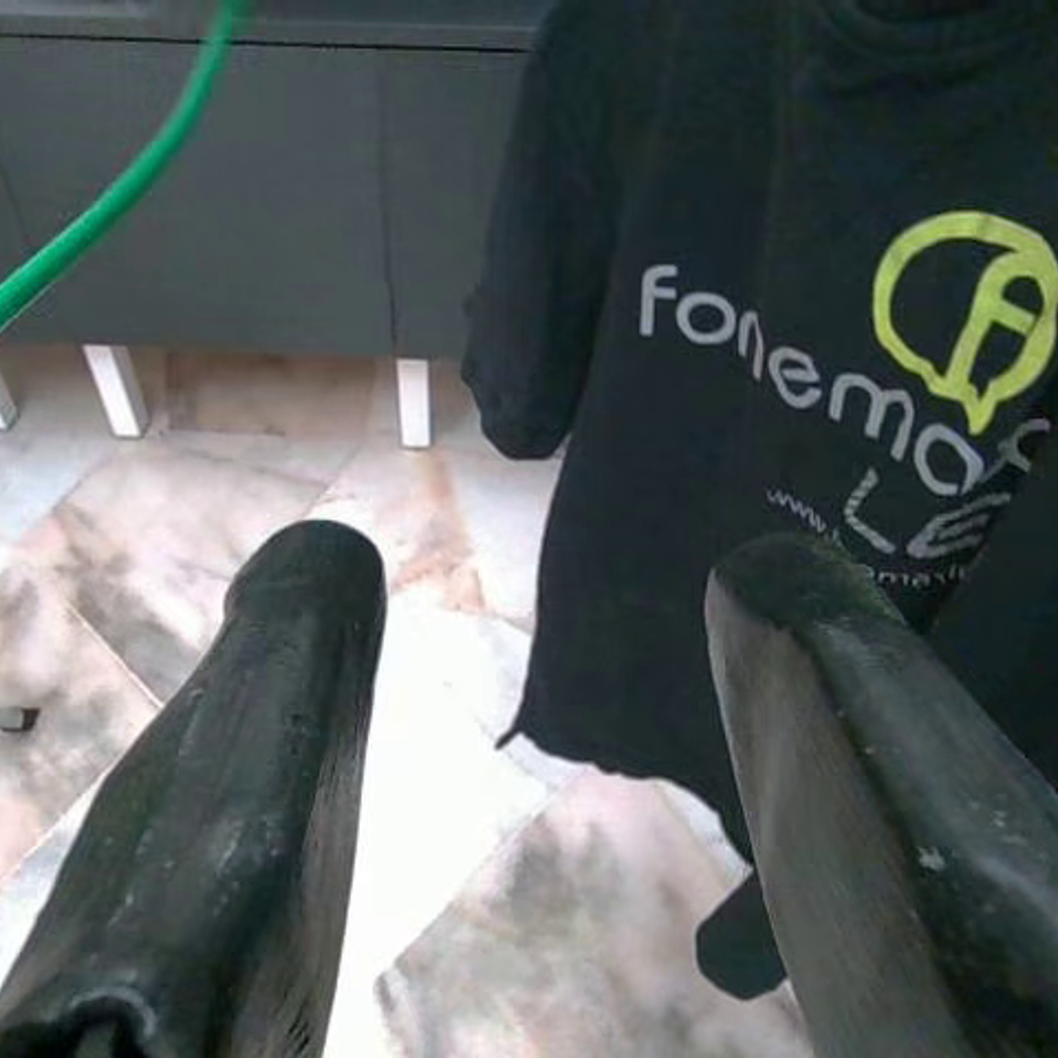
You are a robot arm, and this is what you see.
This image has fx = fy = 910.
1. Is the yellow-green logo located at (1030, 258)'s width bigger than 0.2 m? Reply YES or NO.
NO
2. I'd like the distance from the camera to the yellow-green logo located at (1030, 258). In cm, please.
roughly 29 cm
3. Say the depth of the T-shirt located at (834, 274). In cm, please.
roughly 34 cm
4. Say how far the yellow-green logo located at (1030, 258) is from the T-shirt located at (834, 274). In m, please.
roughly 0.07 m
